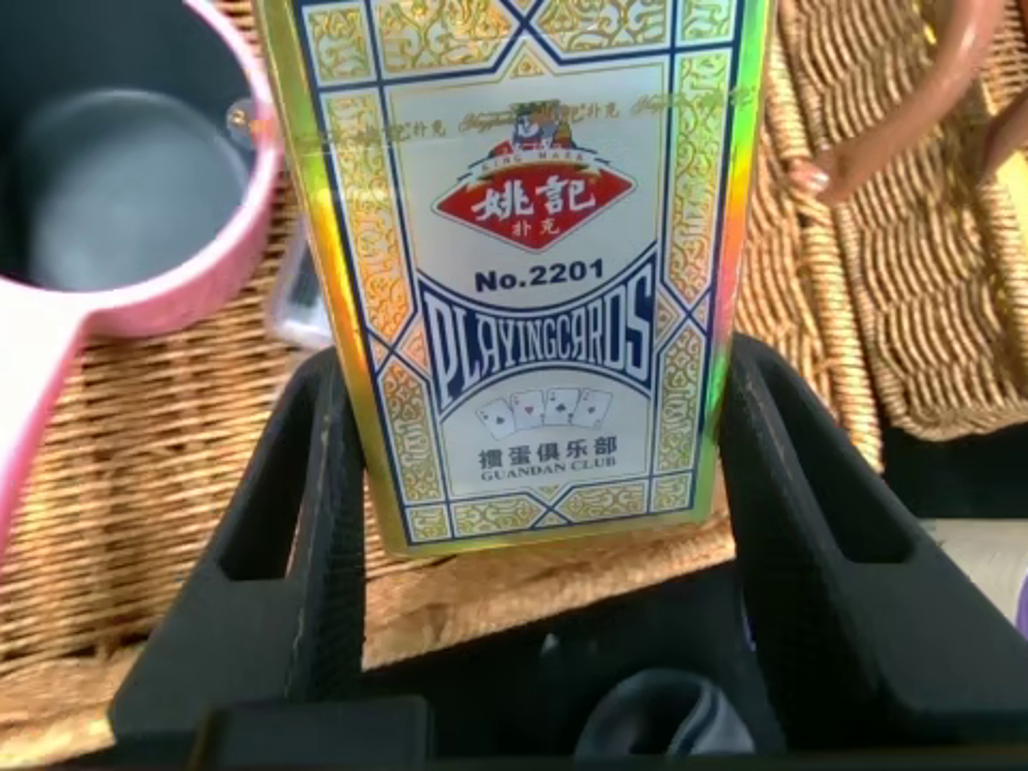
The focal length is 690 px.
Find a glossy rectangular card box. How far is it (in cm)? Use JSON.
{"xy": [523, 255], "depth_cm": 9.0}
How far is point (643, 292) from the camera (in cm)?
9.4
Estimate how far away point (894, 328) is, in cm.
26.8
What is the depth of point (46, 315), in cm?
14.7
